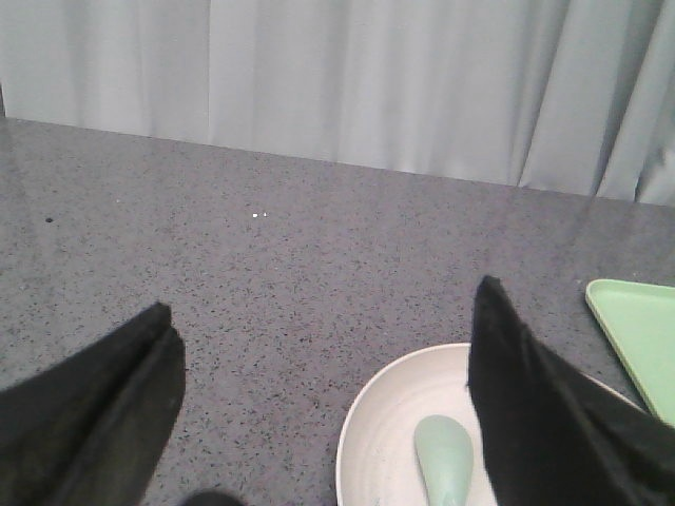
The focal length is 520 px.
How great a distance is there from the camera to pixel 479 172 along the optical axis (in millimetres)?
728

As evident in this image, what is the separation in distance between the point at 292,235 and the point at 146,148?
28.7 centimetres

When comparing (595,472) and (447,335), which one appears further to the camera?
(447,335)

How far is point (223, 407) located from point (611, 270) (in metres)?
0.43

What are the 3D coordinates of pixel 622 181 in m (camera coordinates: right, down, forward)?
(0.393, -0.066, 0.720)

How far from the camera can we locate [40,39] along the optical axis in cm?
67.6

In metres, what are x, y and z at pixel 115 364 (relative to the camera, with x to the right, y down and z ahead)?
(-0.036, 0.021, 0.083)

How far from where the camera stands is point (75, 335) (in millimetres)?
389

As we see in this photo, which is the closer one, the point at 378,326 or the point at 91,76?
the point at 378,326

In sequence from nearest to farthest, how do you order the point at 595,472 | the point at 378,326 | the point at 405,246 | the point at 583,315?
the point at 595,472, the point at 378,326, the point at 583,315, the point at 405,246

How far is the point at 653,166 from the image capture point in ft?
2.34

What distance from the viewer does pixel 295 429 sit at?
341mm

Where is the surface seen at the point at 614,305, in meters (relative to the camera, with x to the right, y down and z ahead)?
(0.264, 0.072, 0.499)

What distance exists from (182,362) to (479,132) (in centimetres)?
65.1

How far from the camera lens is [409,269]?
1.695 ft

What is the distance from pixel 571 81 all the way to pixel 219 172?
0.45m

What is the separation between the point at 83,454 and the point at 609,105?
0.73 m

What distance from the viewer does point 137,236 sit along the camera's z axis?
0.51m

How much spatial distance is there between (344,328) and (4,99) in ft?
2.00

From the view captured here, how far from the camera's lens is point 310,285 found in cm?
47.6

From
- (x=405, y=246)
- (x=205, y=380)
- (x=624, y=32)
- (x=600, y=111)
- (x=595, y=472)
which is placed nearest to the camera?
(x=595, y=472)

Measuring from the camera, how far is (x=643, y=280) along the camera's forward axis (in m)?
0.55

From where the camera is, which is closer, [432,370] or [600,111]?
[432,370]
